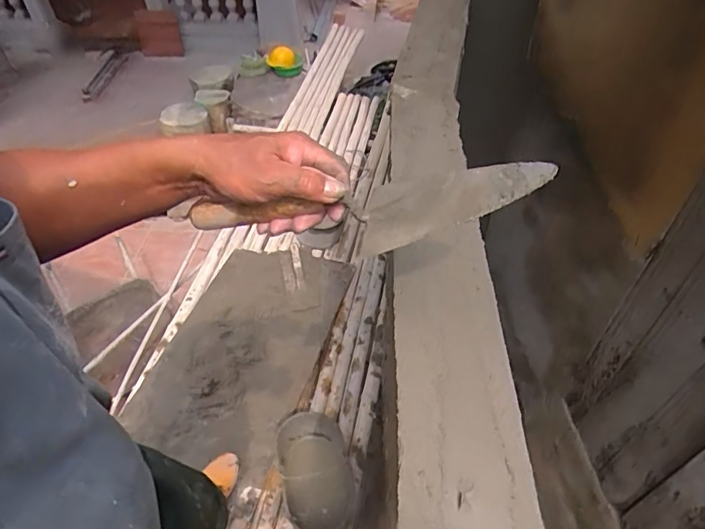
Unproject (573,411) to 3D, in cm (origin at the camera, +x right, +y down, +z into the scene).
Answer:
(79.7, 53.2, 175.0)

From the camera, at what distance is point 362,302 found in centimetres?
175.1

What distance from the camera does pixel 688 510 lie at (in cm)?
120.5

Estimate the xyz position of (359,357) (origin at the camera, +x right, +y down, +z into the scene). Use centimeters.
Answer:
(2.2, 30.7, 159.6)

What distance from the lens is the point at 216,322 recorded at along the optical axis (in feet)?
5.679

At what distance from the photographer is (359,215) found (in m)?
0.432

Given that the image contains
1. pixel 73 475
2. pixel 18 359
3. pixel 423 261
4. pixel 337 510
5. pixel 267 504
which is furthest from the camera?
pixel 267 504

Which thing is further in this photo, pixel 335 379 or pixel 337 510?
pixel 335 379

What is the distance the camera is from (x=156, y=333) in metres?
2.618

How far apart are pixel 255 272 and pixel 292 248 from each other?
167mm

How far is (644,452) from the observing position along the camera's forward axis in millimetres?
1379

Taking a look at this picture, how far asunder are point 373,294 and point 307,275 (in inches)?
10.24

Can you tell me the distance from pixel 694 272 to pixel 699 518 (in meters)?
0.596

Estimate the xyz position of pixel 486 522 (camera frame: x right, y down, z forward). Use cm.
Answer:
(10.6, 20.4, 38.3)

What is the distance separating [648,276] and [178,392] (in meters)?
1.384

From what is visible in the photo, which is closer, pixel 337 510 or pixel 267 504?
pixel 337 510

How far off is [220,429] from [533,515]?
122.6 centimetres

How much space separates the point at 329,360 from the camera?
1.608m

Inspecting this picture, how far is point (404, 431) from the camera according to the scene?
437 millimetres

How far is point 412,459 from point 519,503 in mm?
92

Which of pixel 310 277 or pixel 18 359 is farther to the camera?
pixel 310 277

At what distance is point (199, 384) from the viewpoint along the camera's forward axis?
1495mm

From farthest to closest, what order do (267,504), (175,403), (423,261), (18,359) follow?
(175,403) > (267,504) > (423,261) > (18,359)
